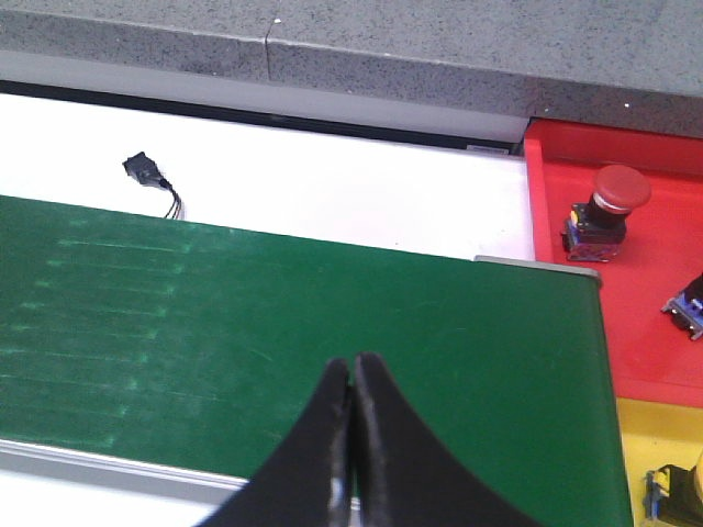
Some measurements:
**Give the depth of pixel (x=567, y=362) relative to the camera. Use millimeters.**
293 millimeters

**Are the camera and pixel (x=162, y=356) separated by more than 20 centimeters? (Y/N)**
Y

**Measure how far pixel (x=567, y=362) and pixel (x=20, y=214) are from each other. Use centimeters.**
33.9 centimeters

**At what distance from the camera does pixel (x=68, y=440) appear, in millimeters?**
264 millimeters

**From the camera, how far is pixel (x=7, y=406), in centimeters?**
27.2 centimeters

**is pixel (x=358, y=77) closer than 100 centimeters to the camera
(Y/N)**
Y

